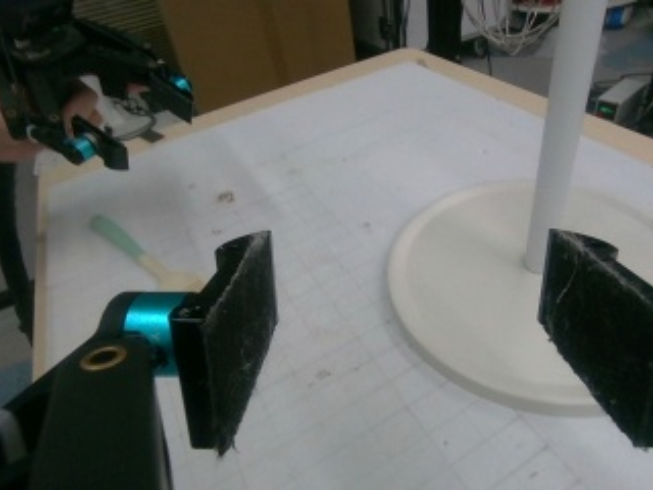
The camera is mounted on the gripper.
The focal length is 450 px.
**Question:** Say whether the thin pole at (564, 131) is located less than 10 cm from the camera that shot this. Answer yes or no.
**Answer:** no

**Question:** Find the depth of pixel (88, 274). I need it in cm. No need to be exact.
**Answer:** 40 cm

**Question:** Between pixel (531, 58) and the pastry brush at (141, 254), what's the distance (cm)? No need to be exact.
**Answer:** 239 cm

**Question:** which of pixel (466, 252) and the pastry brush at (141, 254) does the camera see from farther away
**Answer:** the pastry brush at (141, 254)

